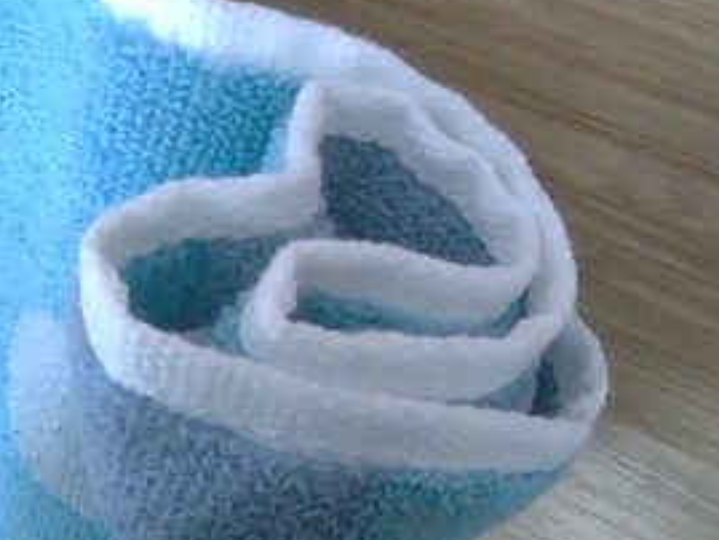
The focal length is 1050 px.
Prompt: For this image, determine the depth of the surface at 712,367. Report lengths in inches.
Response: 4.7

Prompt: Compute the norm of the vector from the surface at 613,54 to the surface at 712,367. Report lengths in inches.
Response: 1.5

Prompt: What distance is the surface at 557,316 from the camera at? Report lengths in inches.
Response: 4.0

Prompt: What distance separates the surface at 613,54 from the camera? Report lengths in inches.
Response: 4.3

